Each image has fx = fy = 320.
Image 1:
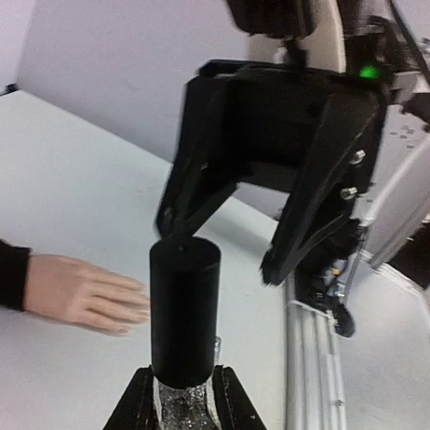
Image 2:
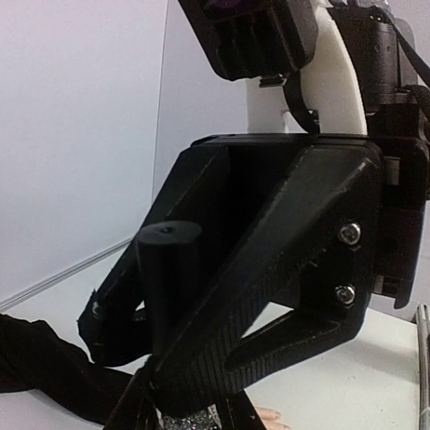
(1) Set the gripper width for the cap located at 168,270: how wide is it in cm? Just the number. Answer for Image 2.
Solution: 1.2
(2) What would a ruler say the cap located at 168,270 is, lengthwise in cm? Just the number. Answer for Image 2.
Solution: 2.8
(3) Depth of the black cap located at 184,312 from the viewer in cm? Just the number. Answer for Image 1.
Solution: 6.7
